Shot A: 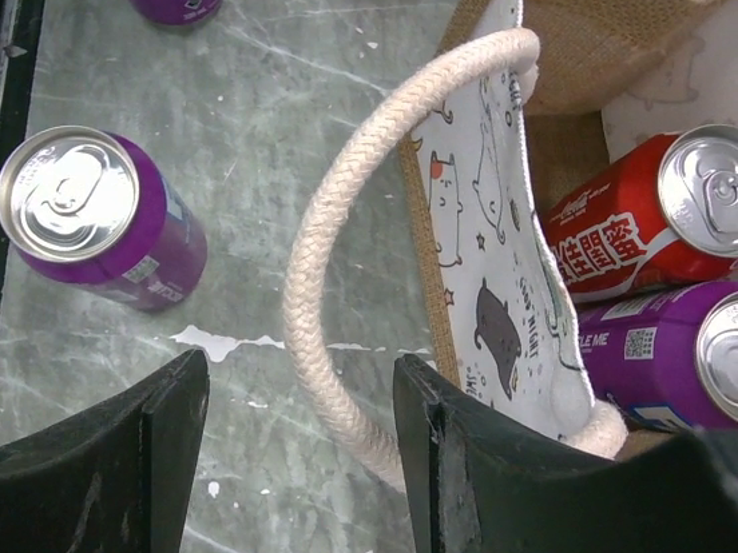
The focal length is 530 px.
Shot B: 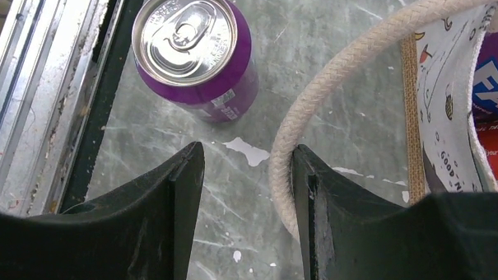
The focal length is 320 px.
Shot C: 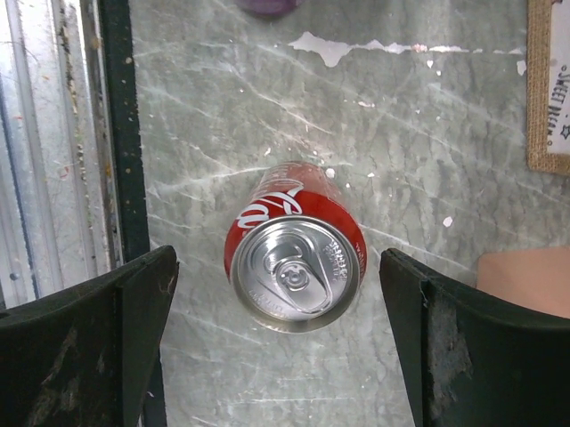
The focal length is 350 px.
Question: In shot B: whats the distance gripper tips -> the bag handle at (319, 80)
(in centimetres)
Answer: 5 cm

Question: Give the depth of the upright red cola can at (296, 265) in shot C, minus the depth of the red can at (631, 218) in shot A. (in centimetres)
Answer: -8 cm

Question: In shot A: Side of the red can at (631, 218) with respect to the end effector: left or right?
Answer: right

